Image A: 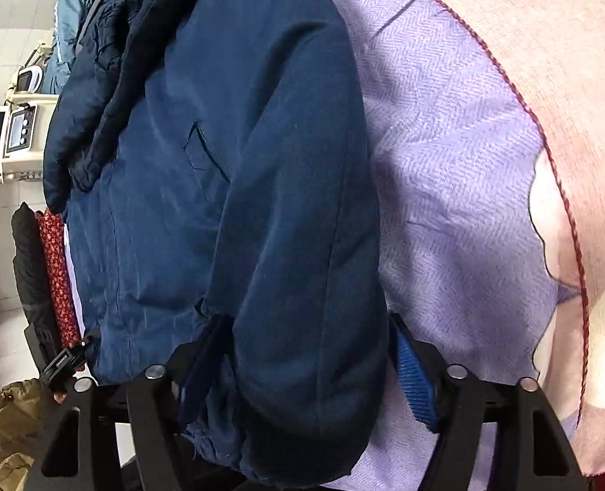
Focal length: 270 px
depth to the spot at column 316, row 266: 9.9 centimeters.
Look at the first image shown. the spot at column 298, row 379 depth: 10.0 centimeters.
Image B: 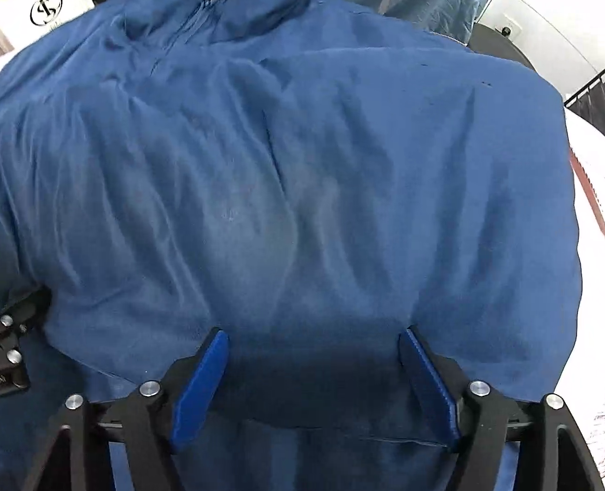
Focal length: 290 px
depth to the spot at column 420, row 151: 11.9 centimeters.
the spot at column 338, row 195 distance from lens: 12.1 centimeters.
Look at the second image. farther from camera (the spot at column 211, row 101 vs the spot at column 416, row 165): The spot at column 211, row 101.
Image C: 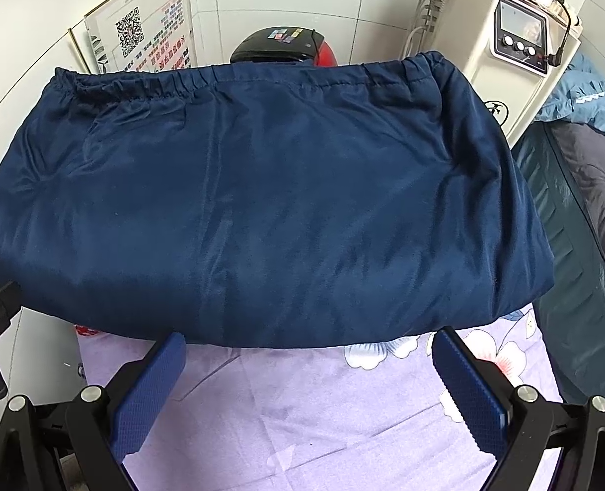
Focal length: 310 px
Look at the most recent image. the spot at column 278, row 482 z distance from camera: 37.6 centimeters.
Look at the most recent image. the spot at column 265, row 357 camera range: 45.8 centimeters.
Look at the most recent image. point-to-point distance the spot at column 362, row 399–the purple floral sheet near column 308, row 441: 10.9 centimeters.
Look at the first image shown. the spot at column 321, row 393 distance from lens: 9.9 centimeters.
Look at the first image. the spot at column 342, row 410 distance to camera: 9.9 centimeters.
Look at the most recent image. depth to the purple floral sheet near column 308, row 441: 41.0 centimeters.
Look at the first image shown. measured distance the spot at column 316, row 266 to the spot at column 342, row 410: 6.3 centimeters.
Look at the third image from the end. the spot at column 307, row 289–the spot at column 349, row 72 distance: 8.8 centimeters.
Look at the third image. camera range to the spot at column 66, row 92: 39.0 centimeters.
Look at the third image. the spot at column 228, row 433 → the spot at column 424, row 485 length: 34.3 centimeters.
